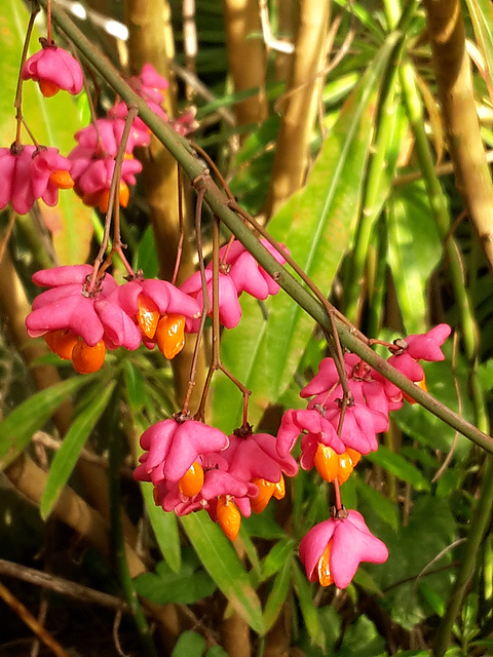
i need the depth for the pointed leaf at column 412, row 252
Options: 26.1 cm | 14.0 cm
26.1 cm
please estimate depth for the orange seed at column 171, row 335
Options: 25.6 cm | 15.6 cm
15.6 cm
